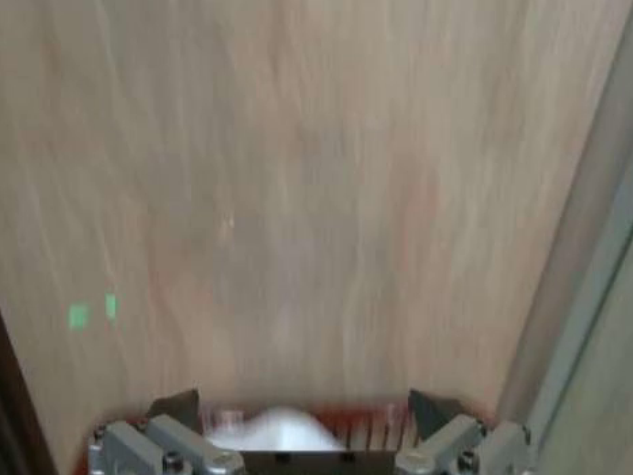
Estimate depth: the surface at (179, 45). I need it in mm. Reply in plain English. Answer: I'd say 291 mm.
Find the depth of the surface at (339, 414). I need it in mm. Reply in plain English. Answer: It's roughly 445 mm from the lens.
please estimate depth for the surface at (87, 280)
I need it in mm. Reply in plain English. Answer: The camera is 361 mm from the surface at (87, 280).
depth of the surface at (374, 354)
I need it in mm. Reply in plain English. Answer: Estimated at 434 mm.
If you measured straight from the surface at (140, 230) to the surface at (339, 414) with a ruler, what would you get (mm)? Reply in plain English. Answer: About 239 mm apart.
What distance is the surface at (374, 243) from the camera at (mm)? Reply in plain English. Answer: About 379 mm from the camera.
